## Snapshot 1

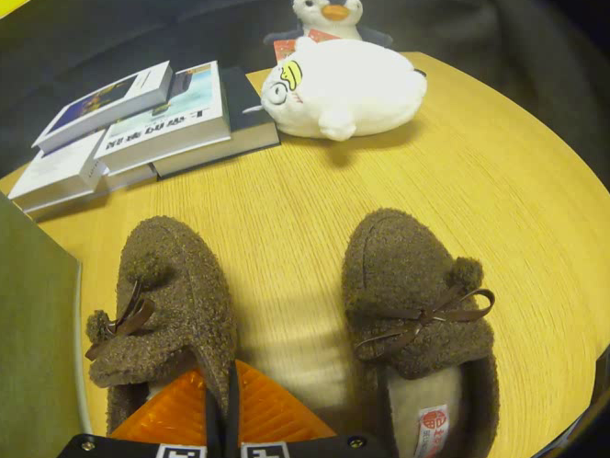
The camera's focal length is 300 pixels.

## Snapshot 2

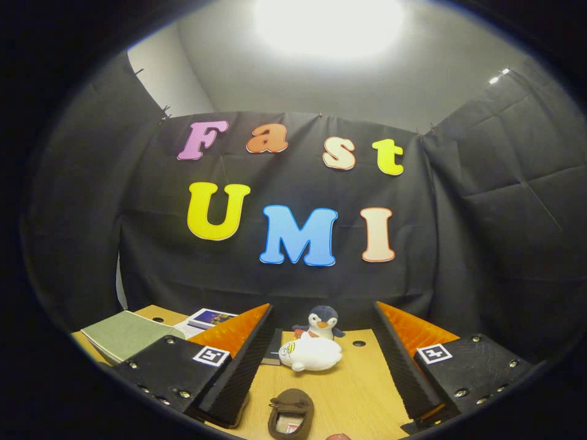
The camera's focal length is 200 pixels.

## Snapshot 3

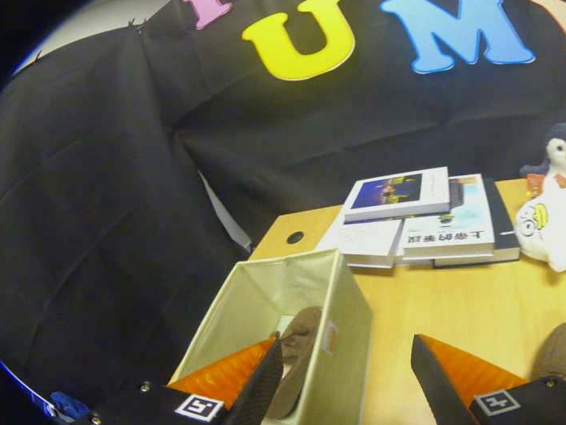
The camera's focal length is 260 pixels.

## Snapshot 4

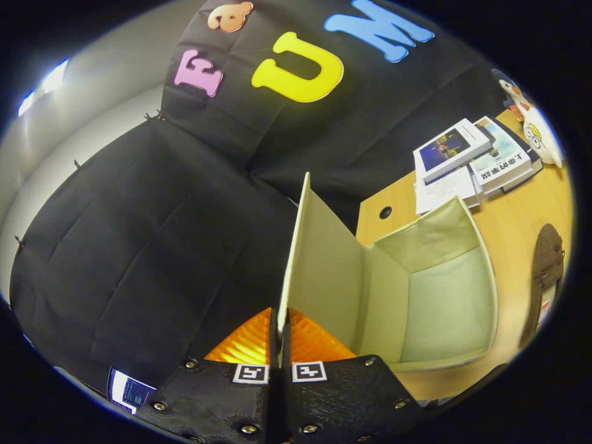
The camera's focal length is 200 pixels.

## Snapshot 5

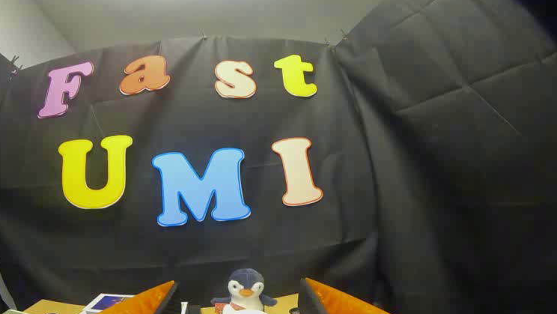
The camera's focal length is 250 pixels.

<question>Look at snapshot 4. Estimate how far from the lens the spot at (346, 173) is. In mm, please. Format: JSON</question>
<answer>{"answer_mm": 824}</answer>
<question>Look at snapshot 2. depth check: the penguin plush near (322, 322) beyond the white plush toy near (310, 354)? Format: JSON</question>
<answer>{"answer": true}</answer>
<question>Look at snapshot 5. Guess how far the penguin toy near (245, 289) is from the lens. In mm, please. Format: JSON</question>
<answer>{"answer_mm": 541}</answer>
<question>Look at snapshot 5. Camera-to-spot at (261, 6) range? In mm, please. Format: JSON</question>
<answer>{"answer_mm": 1952}</answer>
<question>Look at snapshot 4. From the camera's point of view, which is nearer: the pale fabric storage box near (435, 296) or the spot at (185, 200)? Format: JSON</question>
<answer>{"answer": "pale fabric storage box near (435, 296)"}</answer>
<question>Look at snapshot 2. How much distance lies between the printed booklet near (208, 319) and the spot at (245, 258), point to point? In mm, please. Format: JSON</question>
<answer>{"answer_mm": 372}</answer>
